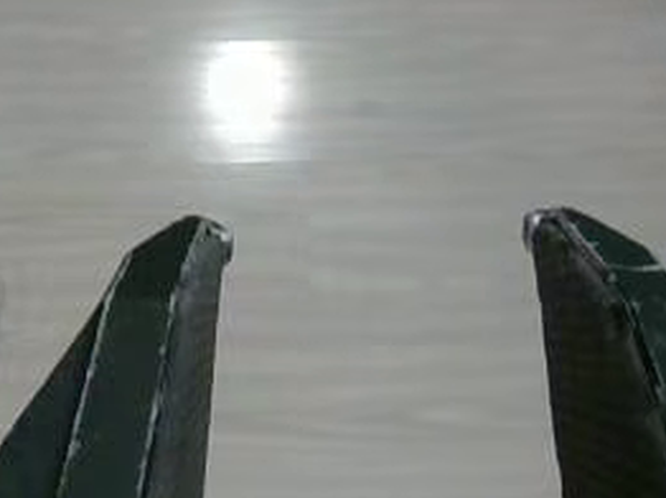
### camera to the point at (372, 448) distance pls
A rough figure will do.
899 millimeters

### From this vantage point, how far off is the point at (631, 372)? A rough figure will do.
83 millimeters

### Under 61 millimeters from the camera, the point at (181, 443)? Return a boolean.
false

